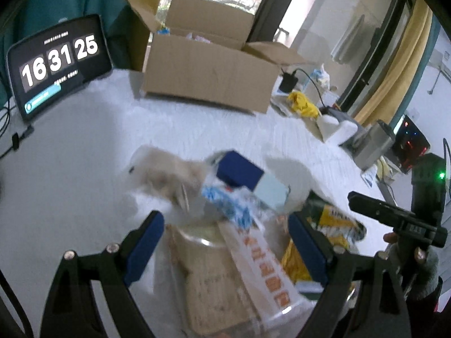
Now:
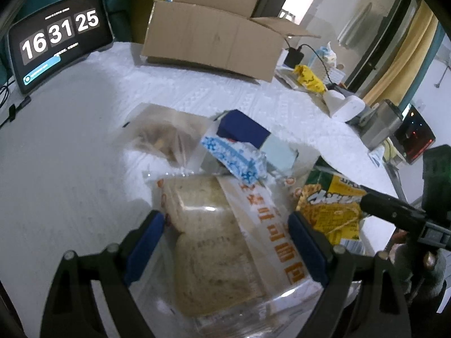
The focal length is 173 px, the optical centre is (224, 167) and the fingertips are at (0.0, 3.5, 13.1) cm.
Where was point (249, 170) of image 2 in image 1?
[244, 216]
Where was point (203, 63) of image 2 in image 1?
[201, 98]
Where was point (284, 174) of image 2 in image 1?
[276, 212]
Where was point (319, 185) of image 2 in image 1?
[310, 217]
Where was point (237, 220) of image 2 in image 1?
[234, 260]
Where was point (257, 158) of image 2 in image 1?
[251, 205]
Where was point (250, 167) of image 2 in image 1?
[245, 214]
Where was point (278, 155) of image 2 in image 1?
[271, 193]
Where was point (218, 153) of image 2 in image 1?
[217, 202]
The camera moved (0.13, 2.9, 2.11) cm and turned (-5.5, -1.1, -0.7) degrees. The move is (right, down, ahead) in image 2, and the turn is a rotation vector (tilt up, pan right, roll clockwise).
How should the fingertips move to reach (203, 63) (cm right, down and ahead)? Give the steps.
In image 1: (201, 98)
Lens distortion: too large to triangulate
Depth by eye: about 26.5 cm
Right of the camera: about -3.7 cm
Down from the camera: about -18.5 cm
From the fingertips = (right, down, depth) - fingertips = (-3.7, -18.5, 26.5) - (0.0, 3.5, 13.1) = (-3.7, -22.0, 13.4) cm
Between the fingers? no
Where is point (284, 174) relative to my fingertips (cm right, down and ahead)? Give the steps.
In image 1: (276, 212)
Lens distortion: too large to triangulate
Depth by eye: about 19.5 cm
Right of the camera: about 7.0 cm
Down from the camera: about 0.9 cm
From the fingertips = (right, down, depth) - fingertips = (7.0, 0.9, 19.5) - (0.0, 3.5, 13.1) = (7.0, -2.6, 6.4) cm
Between the fingers? no
